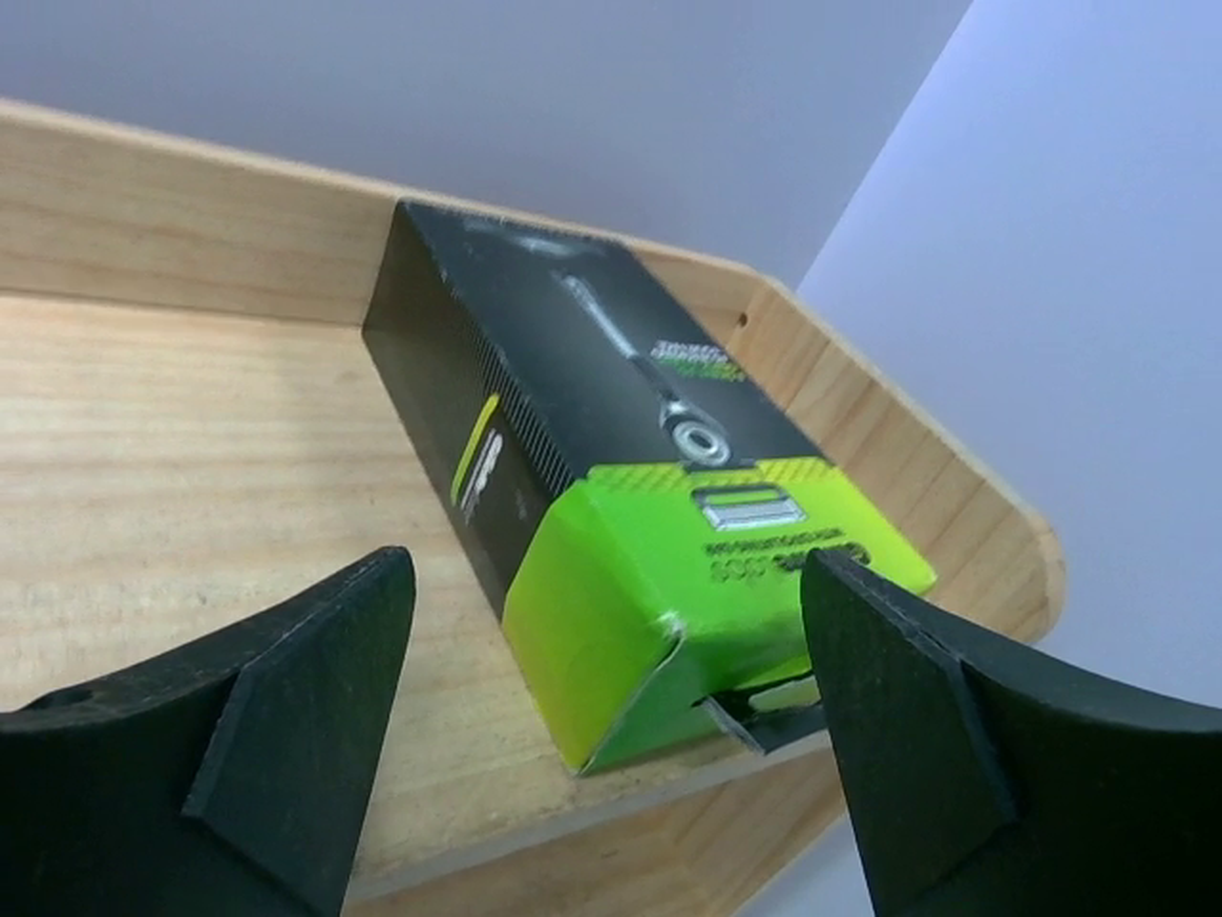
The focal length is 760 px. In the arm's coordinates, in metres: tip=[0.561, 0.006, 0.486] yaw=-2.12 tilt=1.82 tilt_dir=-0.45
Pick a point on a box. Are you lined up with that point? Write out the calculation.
Box: at (638, 501)
Where the gripper would land if lowered straight down: (509, 712)
Gap right in the picture ≈ 0.012 m
Gap up in the picture ≈ 0.025 m
Picture right, in the arm's axes = (cos(yaw), sin(yaw)) = (cos(-2.12), sin(-2.12)) = (-0.522, -0.853)
Picture up, in the arm's axes = (-sin(yaw), cos(yaw)) = (0.853, -0.522)
Move = gap right * picture right + gap up * picture up = 0.012 * (-0.522, -0.853) + 0.025 * (0.853, -0.522) = (0.015, -0.023) m
New position = tip + move = (0.561, 0.006) + (0.015, -0.023) = (0.576, -0.017) m
Length of the move = sqrt(0.015^2 + (-0.023)^2) = 0.027 m
Lined up (within 0.02 m)? 0.027 >= 0.02, so no
